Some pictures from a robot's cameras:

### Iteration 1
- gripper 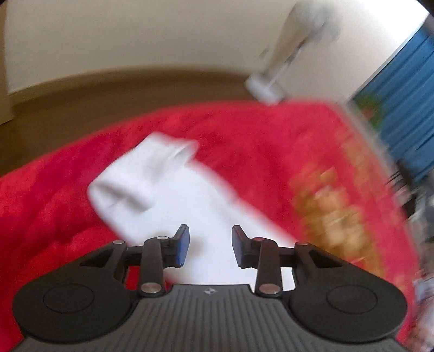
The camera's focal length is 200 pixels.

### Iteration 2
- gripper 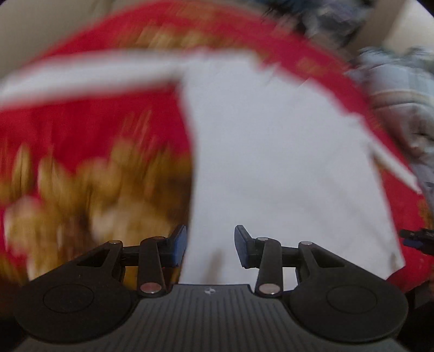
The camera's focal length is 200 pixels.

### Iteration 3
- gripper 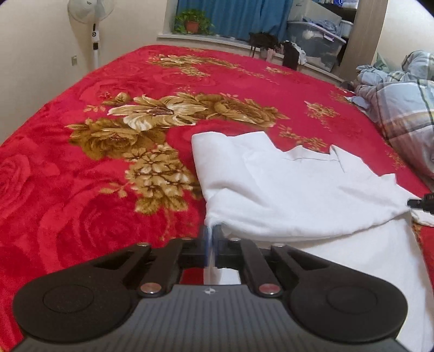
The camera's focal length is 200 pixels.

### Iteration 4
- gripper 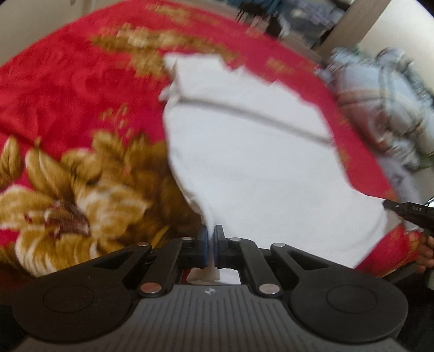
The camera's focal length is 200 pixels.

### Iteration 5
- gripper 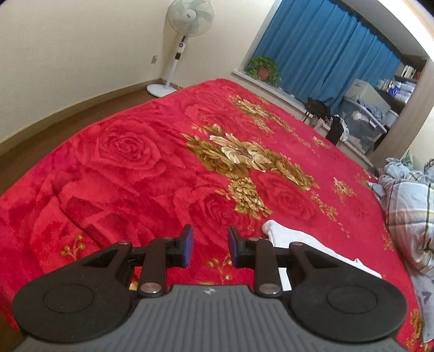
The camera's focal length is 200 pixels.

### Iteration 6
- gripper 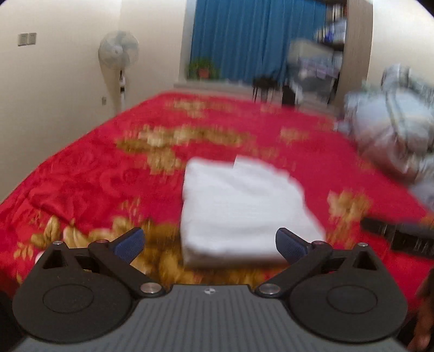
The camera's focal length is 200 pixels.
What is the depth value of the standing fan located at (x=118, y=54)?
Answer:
approx. 157.3 centimeters
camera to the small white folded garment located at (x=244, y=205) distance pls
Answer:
approx. 36.4 centimeters
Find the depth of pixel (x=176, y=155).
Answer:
approx. 61.3 centimeters
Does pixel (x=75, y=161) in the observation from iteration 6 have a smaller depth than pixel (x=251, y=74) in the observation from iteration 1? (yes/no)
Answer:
yes
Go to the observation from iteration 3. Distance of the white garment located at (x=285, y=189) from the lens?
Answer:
approx. 27.1 centimeters
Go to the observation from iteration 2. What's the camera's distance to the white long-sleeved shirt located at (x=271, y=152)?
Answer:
approx. 29.0 centimeters
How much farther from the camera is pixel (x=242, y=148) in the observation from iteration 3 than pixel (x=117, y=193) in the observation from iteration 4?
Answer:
10.2 centimeters
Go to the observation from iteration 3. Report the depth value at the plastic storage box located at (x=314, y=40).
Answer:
approx. 149.4 centimeters
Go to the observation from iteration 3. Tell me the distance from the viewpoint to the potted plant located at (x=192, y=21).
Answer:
approx. 163.1 centimeters
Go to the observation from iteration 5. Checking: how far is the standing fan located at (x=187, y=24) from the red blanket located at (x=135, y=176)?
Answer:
approx. 179.3 centimeters
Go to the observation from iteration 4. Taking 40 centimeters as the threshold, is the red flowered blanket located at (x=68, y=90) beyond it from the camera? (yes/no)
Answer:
no
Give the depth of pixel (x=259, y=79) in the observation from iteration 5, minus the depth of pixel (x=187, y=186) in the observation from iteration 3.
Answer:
183.8 centimeters
